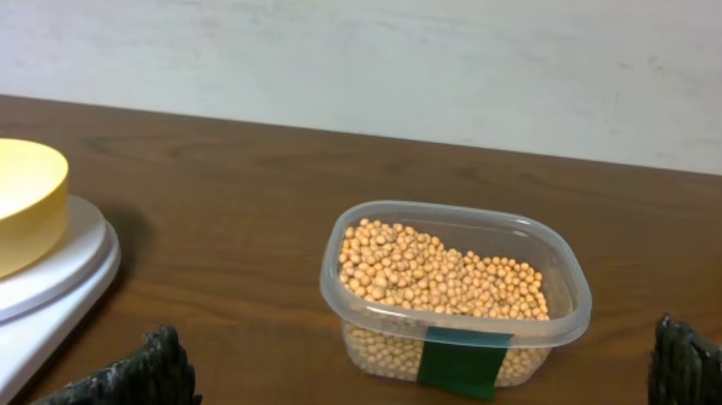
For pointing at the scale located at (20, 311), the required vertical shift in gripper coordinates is down.
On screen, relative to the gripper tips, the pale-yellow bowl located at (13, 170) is higher.
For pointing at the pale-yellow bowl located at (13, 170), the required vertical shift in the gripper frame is down.
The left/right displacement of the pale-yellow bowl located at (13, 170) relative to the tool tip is 27.4 centimetres left.
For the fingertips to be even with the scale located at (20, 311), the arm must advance 14.5 centimetres.
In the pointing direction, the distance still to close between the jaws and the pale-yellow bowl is 22.3 centimetres.
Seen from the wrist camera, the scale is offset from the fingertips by 22.8 centimetres left.
